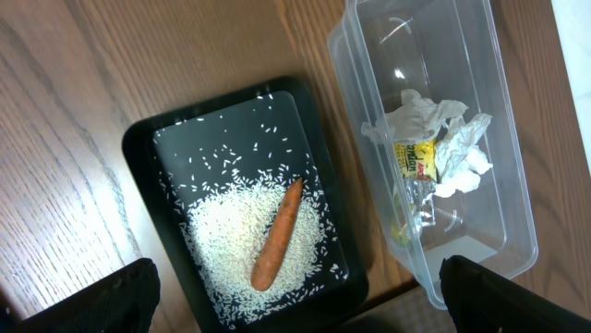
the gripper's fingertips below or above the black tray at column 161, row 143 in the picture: below
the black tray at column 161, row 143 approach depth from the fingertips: 224 millimetres
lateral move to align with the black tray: left 144 millimetres
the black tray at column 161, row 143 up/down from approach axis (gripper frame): down 45 millimetres
